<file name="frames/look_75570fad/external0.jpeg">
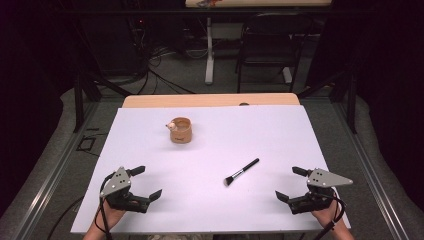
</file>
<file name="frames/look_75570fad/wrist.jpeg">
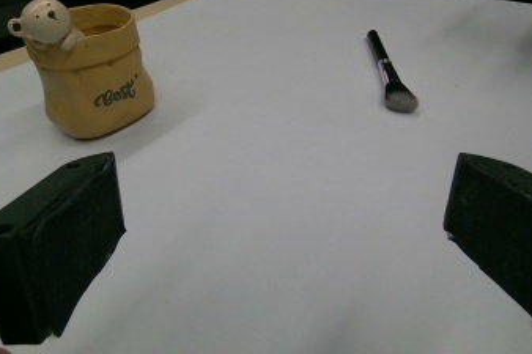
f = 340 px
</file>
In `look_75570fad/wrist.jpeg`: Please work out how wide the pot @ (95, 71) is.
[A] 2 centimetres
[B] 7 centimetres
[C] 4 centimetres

[B] 7 centimetres

